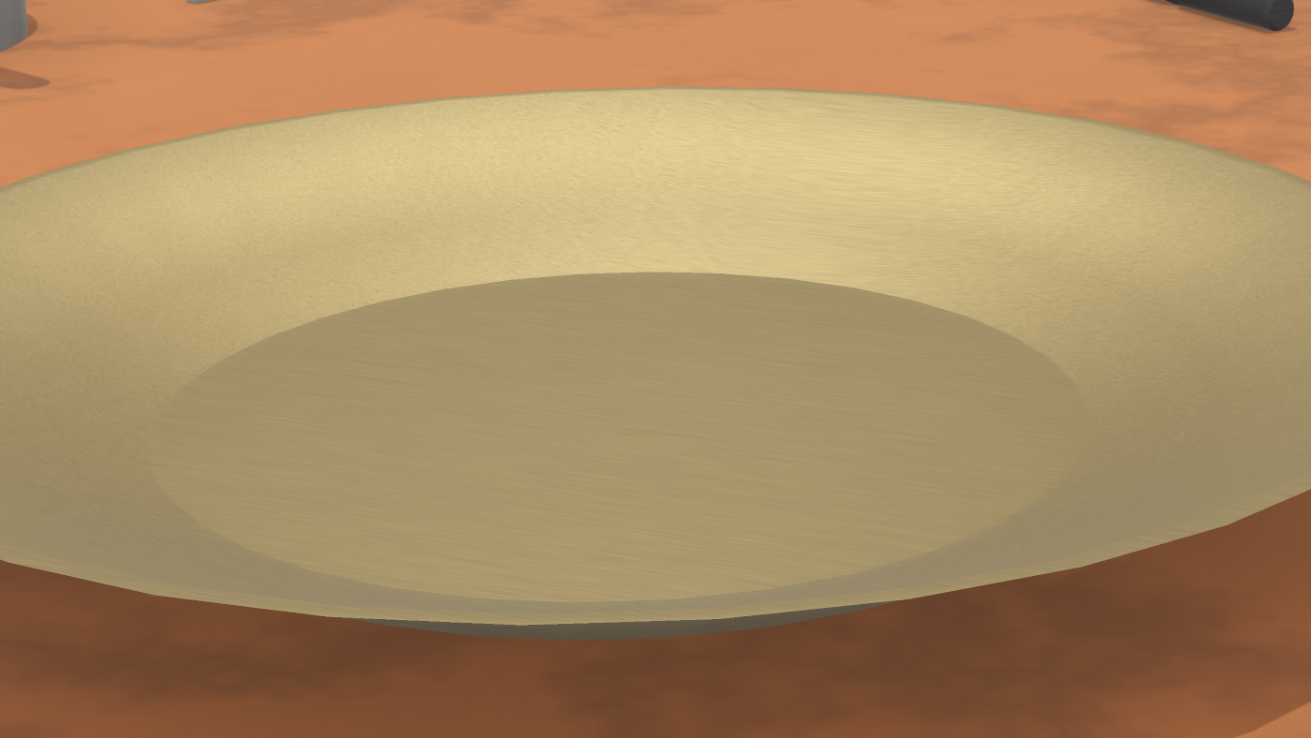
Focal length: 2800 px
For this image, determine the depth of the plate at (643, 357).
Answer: 452 millimeters.
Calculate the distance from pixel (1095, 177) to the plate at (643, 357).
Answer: 93 millimeters.
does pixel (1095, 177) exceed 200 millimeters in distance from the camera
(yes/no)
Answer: Yes.
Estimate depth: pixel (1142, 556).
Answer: 381 millimeters.
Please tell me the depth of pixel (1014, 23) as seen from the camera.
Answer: 697 millimeters.
